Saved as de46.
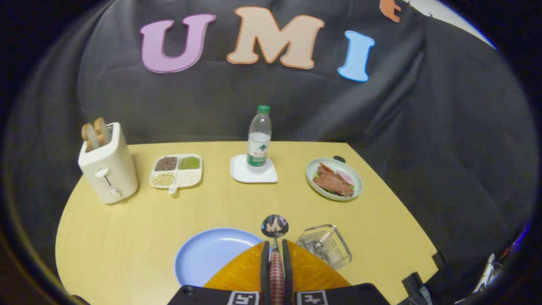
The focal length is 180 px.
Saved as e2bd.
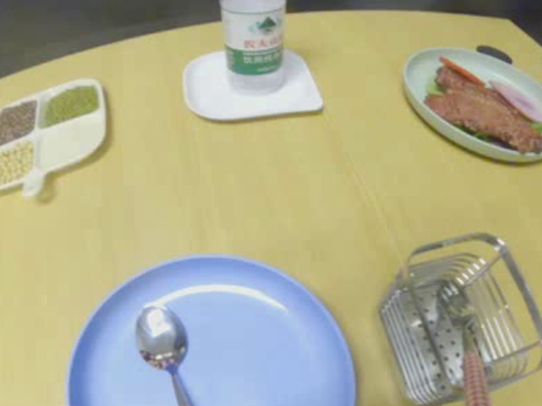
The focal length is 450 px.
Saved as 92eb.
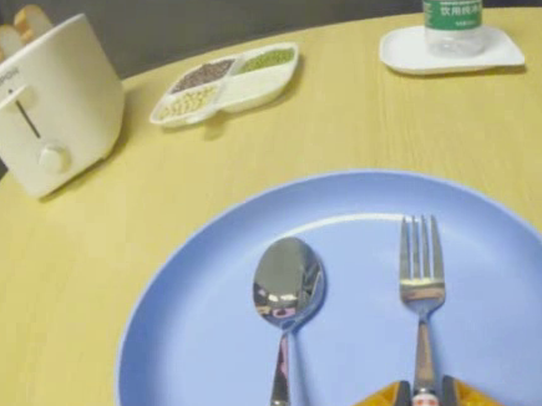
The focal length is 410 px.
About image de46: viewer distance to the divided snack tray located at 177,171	480 millimeters.
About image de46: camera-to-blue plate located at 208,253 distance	292 millimeters.
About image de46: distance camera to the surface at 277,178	548 millimeters.
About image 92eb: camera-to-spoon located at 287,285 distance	189 millimeters.
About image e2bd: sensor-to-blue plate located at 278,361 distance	303 millimeters.
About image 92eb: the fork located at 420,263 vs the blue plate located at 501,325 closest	The blue plate.
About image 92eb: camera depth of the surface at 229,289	210 millimeters.
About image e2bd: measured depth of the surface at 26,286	351 millimeters.
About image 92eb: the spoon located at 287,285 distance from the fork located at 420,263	64 millimeters.
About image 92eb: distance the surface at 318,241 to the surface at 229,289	55 millimeters.
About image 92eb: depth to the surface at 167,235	283 millimeters.
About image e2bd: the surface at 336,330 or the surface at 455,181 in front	The surface at 336,330.
